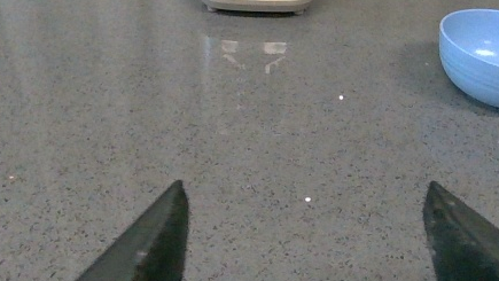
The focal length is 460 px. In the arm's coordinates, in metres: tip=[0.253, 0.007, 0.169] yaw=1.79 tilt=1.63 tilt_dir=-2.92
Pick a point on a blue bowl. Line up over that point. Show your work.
Blue bowl: pixel (496, 68)
Spot straight below the gripper: below the image
Offset right in the image: about 0.183 m
Offset up in the image: about 0.254 m
Image right, in the arm's axes = (cos(yaw), sin(yaw)) = (cos(1.79), sin(1.79)) = (-0.217, 0.976)
Image up, in the arm's axes = (-sin(yaw), cos(yaw)) = (-0.976, -0.217)
Move = offset right * image right + offset up * image up = 0.183 * (-0.217, 0.976) + 0.254 * (-0.976, -0.217) = (-0.288, 0.123) m
Target = tip + move = (0.253, 0.007) + (-0.288, 0.123) = (-0.035, 0.130) m
Distance to move = sqrt((-0.288)^2 + 0.123^2) = 0.313 m
Lined up to begin with (within 0.02 m)? 0.313 >= 0.02, so no
